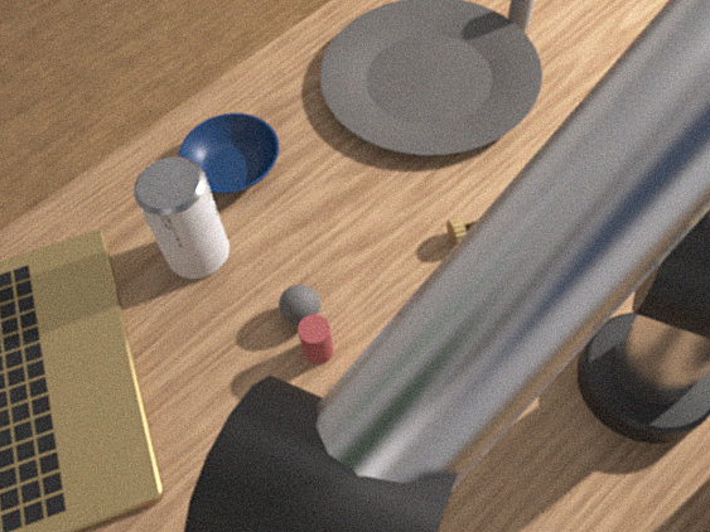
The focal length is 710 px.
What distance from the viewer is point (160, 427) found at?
64.2 centimetres

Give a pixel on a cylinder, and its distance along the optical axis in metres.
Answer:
[522,3], 0.844 metres

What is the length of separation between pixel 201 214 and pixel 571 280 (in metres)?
0.440

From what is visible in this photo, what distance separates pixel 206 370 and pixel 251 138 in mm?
278

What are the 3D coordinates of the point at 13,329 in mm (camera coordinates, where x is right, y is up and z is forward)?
(-337, -63, 684)

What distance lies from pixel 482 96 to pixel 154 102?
130.5cm

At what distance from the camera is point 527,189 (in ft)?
0.906

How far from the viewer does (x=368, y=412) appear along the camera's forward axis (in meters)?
0.275

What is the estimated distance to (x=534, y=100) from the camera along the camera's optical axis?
31.55 inches

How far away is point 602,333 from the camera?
63.6 cm

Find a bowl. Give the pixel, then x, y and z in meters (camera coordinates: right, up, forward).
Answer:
(232, 150), at (-0.139, 0.131, 0.801)

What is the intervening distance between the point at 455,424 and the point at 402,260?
0.458 meters

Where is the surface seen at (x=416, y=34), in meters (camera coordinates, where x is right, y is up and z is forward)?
(0.076, 0.286, 0.882)

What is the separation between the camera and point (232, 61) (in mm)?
1972

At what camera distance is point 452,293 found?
0.276m

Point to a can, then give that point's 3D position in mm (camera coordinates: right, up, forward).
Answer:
[182, 216], at (-154, 44, 625)

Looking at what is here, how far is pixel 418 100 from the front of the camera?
82.7cm
